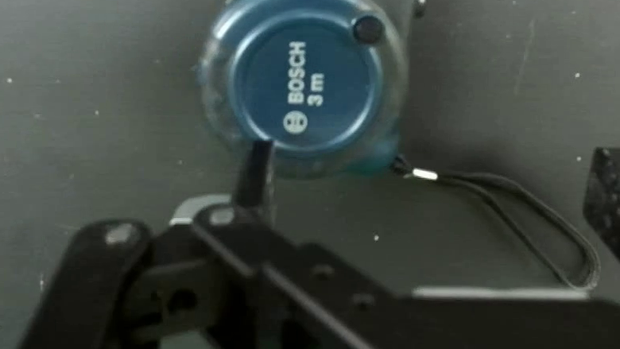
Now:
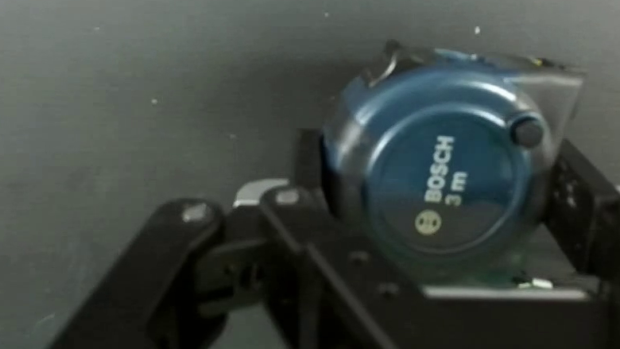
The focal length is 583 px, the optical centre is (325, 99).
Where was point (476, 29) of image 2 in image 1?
out of view
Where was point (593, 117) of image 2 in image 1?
[472, 71]
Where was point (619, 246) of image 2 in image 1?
on the gripper
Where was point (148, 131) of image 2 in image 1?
[8, 112]
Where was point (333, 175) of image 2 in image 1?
moved
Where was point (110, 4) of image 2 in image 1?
out of view
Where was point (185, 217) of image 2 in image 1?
on the gripper
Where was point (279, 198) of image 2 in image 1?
on the gripper
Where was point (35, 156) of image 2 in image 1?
out of view
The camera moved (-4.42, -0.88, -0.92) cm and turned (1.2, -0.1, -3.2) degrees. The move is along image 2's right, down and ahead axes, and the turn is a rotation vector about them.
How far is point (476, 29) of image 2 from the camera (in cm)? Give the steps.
Match in image 1: out of view, so can't triangulate
Estimated depth: about 19.5 cm
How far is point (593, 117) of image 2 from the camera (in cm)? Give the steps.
Match in image 1: (472, 71)
Lens distortion: small
With the camera's turn undone = (472, 71) rotated by (-1.2, 0.1, 3.2) degrees = (474, 91)
Disparity in x = 474 - 593 = -119 px
Pixels from centre = 474 - 325 = 149 px
Depth = (focal length * move right - pixels from centre * move ahead) / disparity = (583 * (-4.42) - 149 * (-0.92)) / (-119) = (-2576.86 - (-137.08)) / (-119) = -2439.78 / (-119) = 20.5 cm
